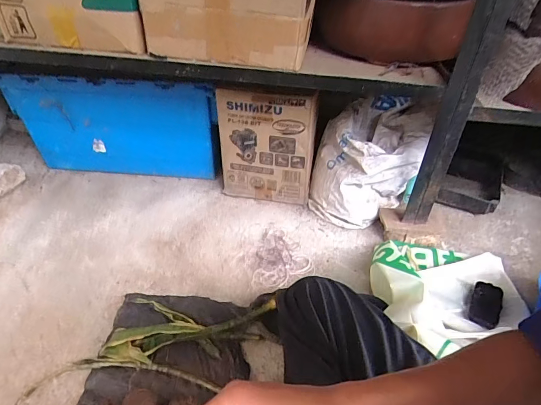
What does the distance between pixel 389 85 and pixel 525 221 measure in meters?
0.60

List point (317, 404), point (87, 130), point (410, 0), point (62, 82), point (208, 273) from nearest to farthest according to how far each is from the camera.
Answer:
point (317, 404) < point (410, 0) < point (208, 273) < point (62, 82) < point (87, 130)

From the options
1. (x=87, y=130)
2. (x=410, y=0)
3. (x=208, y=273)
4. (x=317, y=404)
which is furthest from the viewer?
(x=87, y=130)

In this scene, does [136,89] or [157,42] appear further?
[136,89]

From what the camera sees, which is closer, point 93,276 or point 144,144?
point 93,276

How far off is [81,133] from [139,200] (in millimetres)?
252

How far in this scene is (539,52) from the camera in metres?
0.64

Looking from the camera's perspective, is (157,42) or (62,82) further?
(62,82)

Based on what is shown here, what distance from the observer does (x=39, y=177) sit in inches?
43.70

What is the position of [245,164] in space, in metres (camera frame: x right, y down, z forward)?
(-0.066, -0.101, 0.965)

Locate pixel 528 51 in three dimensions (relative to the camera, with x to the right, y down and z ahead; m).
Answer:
(0.462, -0.271, 0.655)

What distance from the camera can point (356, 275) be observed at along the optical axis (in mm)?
821

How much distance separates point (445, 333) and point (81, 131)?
3.364 feet

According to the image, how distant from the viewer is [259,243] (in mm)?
891

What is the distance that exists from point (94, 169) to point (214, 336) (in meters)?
0.72

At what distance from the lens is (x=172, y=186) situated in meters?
1.10

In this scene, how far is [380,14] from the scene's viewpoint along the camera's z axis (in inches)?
27.00

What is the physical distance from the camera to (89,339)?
0.71m

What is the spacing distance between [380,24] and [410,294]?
20.50 inches

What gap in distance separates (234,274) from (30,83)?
0.71 metres

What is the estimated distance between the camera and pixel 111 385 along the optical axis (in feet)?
2.08

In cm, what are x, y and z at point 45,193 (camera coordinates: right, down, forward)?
(-65.3, -2.7, 105.9)

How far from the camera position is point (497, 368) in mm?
323
